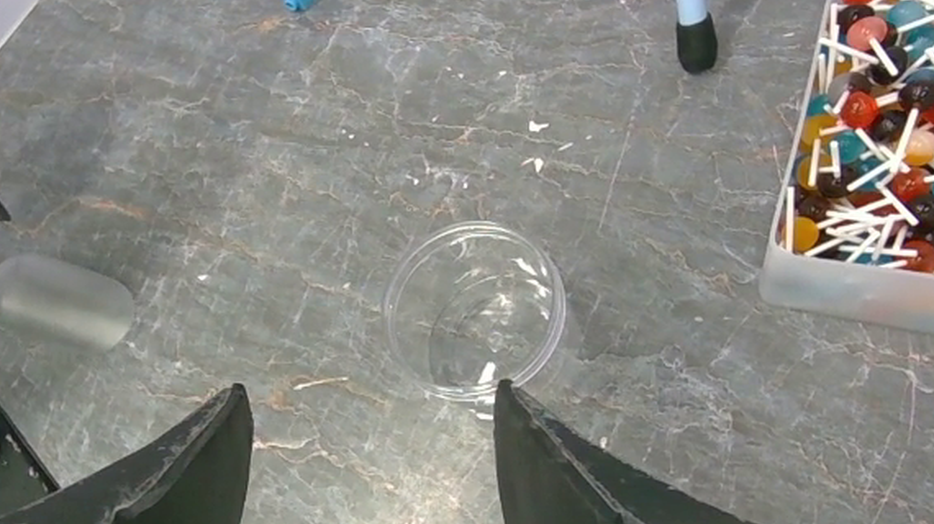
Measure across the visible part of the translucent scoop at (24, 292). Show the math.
Actual size ≈ 5.7 cm
Opposite edges: (14, 328), (35, 254)
Size in the image = √((35 - 14)² + (328 - 254)²) = 77 px
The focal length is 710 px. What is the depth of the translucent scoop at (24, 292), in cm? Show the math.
Distance from the camera = focal length × actual size / size in the image = 710 × 5.7 / 77 = 52.6 cm
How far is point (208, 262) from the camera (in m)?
0.462
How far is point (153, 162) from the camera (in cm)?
51.4
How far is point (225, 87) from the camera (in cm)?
51.2
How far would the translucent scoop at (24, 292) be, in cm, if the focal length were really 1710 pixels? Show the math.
Distance from the camera = focal length × actual size / size in the image = 1710 × 5.7 / 77 = 126.6 cm
